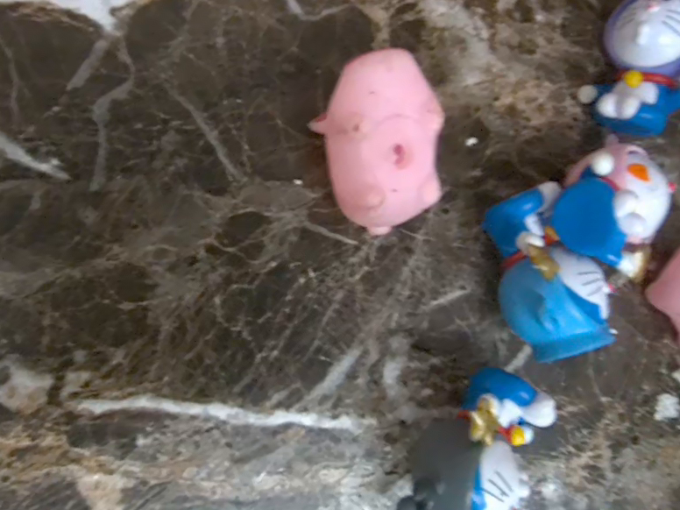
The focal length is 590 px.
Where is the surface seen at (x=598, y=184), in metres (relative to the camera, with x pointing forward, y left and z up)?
(0.165, -0.069, 0.018)

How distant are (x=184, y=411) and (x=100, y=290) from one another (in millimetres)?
40

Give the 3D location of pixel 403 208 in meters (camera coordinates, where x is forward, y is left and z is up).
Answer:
(0.164, -0.017, 0.012)

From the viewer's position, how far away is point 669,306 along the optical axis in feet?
0.659

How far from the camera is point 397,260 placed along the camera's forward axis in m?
0.186

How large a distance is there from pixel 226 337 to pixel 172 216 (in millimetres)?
37

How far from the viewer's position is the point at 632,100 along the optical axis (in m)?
0.186

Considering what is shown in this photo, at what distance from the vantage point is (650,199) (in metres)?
0.176

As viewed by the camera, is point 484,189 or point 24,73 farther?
point 484,189

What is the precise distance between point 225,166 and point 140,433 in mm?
75

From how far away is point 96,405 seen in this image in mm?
161

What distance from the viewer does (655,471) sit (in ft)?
0.682

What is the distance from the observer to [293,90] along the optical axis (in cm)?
17.8

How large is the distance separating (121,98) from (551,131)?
0.139 m

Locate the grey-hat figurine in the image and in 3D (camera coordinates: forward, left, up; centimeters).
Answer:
[469,481], at (16.0, -3.2, -5.4)

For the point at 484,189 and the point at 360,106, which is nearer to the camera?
the point at 360,106

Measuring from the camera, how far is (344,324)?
0.593 feet
